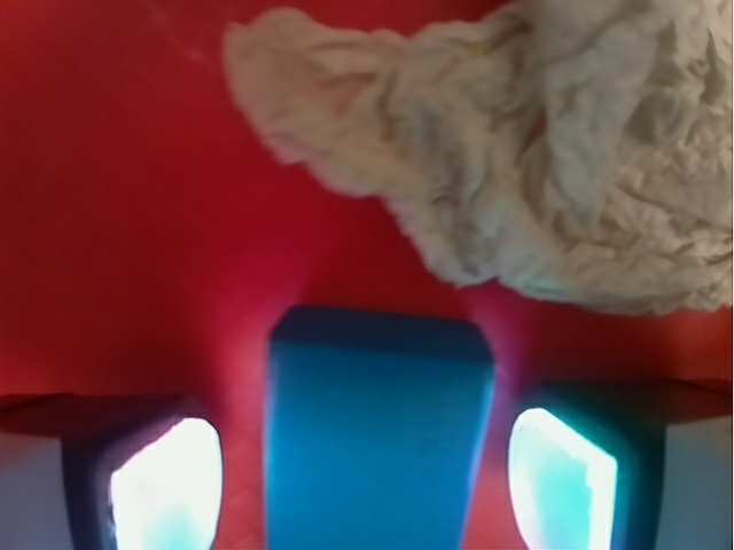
Input: how far the surface at (x=237, y=217) from the blue block at (x=377, y=430)
Not visible? Then just say missing.
Output: ~4.3 cm.
